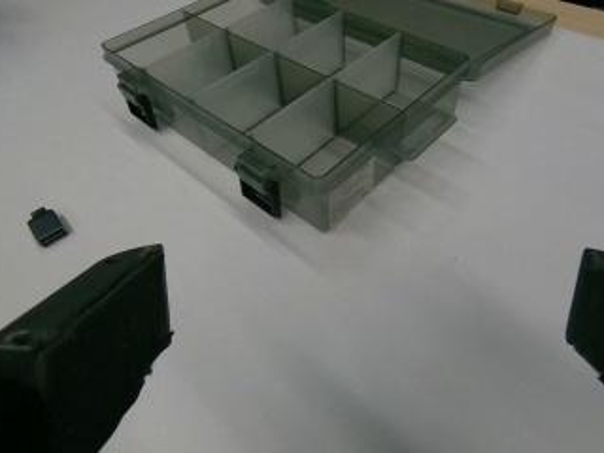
[request] Which is farther from the spot the photo was taken from, the spot at (512,193) or the box near (236,100)?
[A] the box near (236,100)
[B] the spot at (512,193)
[reply] A
[request] Estimate depth: the spot at (59,95).
[A] 10.7 centimetres
[B] 32.3 centimetres
[C] 22.3 centimetres
[D] 15.4 centimetres
[reply] B
[request] Which sits in front relative to the camera, the spot at (242,327) or the spot at (242,185)?
[A] the spot at (242,185)
[B] the spot at (242,327)
[reply] B
[request] What's the z-distance of the spot at (0,318) from the camera?
[A] 20.3 centimetres
[B] 30.8 centimetres
[reply] A
[request] Need depth of the spot at (191,278) from the camera.
[A] 10.6 centimetres
[B] 20.4 centimetres
[reply] B
